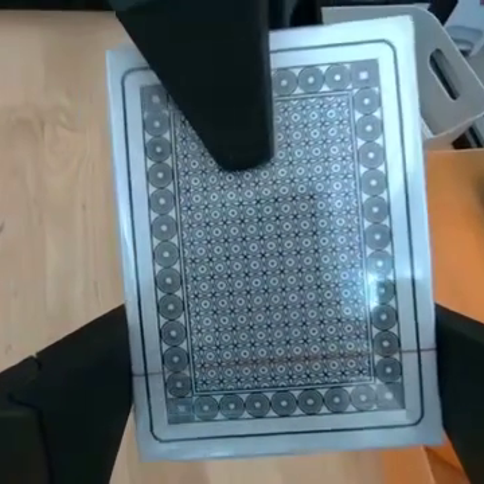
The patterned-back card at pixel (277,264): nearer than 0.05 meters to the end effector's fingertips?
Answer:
Yes.
